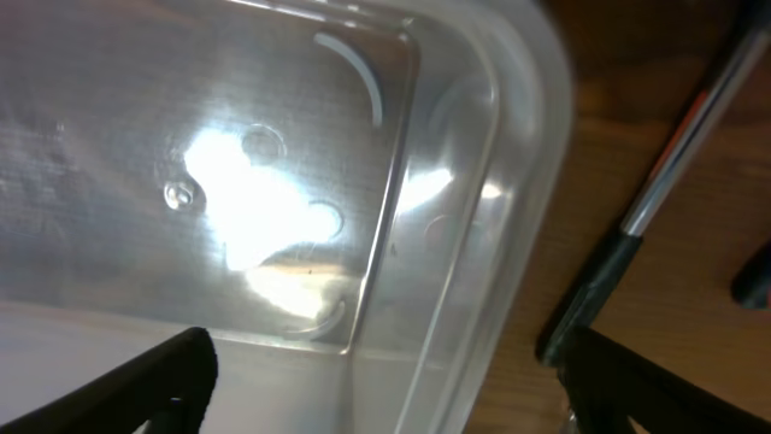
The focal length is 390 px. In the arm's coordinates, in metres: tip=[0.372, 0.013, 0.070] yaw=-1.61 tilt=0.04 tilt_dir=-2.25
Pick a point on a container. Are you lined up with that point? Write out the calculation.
Container: at (280, 158)
Going straight down, the gripper lands at: (377, 212)
Gap right in the image ≈ -0.039 m
Gap up in the image ≈ 0.024 m
Image right, in the arm's axes = (cos(yaw), sin(yaw)) = (cos(-1.61), sin(-1.61)) = (-0.039, -0.999)
Image up, in the arm's axes = (-sin(yaw), cos(yaw)) = (0.999, -0.039)
Move = gap right * image right + gap up * image up = -0.039 * (-0.039, -0.999) + 0.024 * (0.999, -0.039) = (0.025, 0.038) m
Target = tip + move = (0.372, 0.013) + (0.025, 0.038) = (0.397, 0.051) m
Length of the move = sqrt(0.025^2 + 0.038^2) = 0.045 m
Lined up (within 0.02 m)? 0.045 >= 0.02, so no
